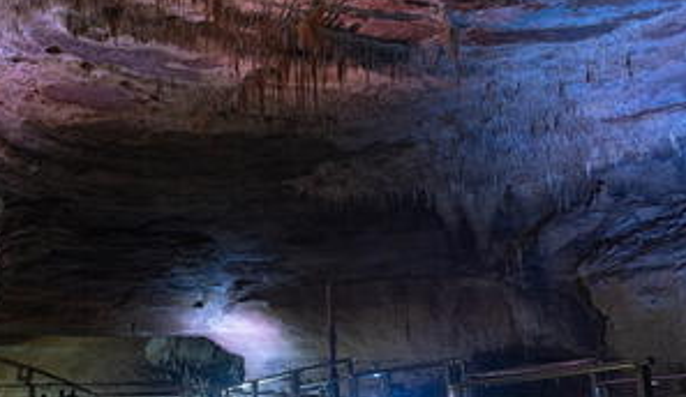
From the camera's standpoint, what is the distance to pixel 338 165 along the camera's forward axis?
585 inches

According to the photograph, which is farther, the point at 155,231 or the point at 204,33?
the point at 155,231

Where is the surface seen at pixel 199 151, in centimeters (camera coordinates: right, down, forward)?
(-245, -80, 1397)

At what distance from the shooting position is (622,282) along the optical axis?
15345 mm

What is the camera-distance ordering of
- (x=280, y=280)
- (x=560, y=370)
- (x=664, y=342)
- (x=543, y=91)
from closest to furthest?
(x=560, y=370)
(x=543, y=91)
(x=664, y=342)
(x=280, y=280)

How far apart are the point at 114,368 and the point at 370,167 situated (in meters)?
15.1

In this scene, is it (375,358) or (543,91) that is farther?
(375,358)

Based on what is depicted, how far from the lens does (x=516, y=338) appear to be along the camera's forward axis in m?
19.0

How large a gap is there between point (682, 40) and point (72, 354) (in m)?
19.8

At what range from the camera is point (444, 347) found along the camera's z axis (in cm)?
1999

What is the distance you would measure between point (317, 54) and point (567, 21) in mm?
3131

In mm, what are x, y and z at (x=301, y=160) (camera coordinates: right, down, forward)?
(-750, -662, 14590)

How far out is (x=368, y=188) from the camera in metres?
15.9

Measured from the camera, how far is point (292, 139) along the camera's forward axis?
1373 cm

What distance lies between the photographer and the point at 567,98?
505 inches

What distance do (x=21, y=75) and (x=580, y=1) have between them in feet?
23.7

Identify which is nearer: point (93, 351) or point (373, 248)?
point (373, 248)

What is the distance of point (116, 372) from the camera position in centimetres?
2654

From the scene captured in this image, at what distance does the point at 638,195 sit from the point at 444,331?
6130mm

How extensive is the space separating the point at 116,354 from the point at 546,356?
13.4m

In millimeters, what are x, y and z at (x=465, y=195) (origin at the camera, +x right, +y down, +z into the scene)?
(2326, -51, 16129)

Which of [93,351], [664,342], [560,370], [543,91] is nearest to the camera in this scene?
[560,370]

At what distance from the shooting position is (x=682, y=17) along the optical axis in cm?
1066
